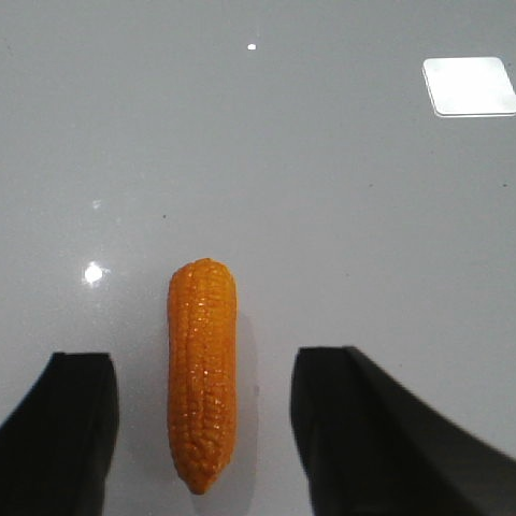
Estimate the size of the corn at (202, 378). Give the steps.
Physical size ≈ 13.4 cm
Opposite edges: (202, 259), (202, 492)
Size in the image = 492 - 259 = 233 px
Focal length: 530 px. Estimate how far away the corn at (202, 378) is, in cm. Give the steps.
Depth = focal length × physical size / size in the image = 530 × 13.4 / 233 = 30.5 cm
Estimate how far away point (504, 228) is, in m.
0.389
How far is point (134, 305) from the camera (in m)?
0.370
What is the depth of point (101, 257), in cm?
39.3
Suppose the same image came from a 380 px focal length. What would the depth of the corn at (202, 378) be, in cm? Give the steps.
Depth = focal length × physical size / size in the image = 380 × 13.4 / 233 = 21.9 cm
